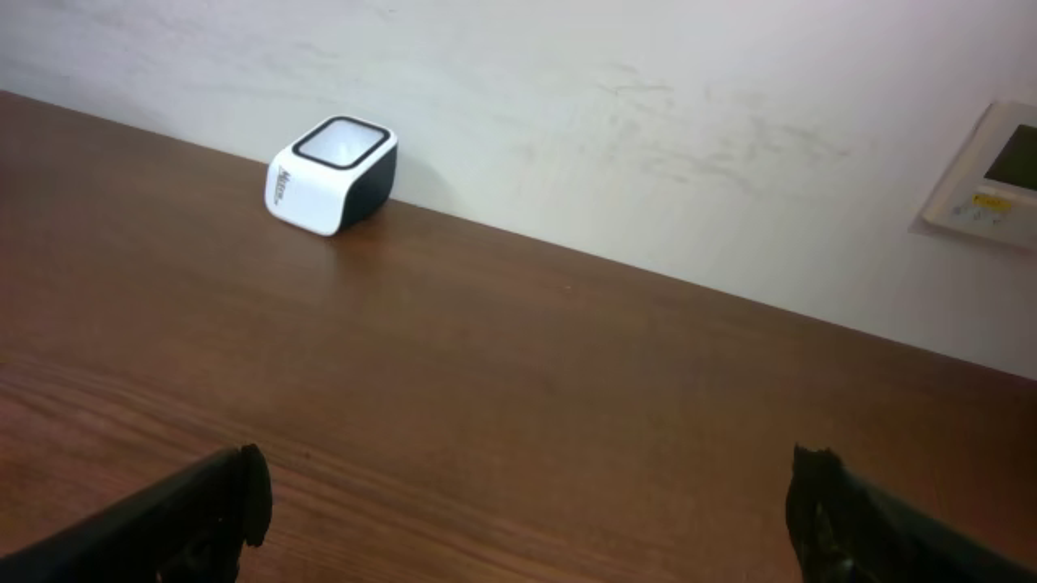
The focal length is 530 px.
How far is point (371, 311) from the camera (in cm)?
43.1
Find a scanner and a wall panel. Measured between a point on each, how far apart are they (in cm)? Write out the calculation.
Scanner: at (332, 175), depth ≈ 50.1 cm
Wall panel: at (989, 178), depth ≈ 51.0 cm
Offset across the image ≈ 63.9 cm
Depth offset = 51.0 - 50.1 = 0.9 cm
Total distance = √(offset across the image² + depth offset²) = √(63.9² + 0.9²) = 63.9 cm
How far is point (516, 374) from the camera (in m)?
0.401
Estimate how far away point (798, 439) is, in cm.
41.0
